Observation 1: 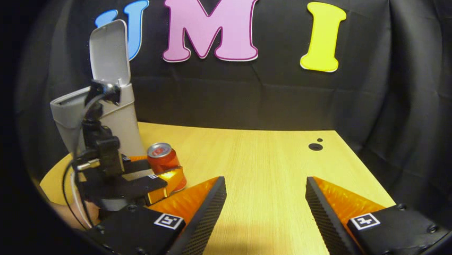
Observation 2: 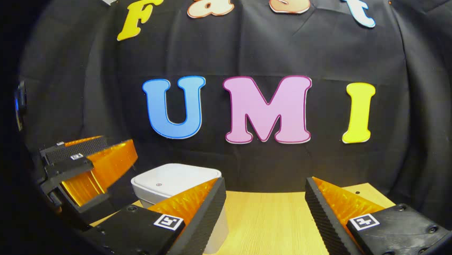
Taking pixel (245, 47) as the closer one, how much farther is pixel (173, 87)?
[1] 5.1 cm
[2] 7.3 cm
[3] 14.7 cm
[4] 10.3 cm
4
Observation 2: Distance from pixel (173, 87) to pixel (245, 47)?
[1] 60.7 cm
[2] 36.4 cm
2
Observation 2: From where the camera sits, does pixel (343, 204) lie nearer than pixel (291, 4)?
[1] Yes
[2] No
1
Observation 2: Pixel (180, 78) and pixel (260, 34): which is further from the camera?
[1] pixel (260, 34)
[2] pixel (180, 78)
2
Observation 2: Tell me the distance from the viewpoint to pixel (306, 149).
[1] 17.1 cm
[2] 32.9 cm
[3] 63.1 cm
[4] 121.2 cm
3
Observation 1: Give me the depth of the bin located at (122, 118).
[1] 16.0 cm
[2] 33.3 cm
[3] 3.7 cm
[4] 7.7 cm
2
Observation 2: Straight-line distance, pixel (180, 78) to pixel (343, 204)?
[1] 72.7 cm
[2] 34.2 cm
1
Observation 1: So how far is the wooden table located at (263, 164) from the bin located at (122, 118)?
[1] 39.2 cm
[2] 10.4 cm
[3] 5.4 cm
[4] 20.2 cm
1
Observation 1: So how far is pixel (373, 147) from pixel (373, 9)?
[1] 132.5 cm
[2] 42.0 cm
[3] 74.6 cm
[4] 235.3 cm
3
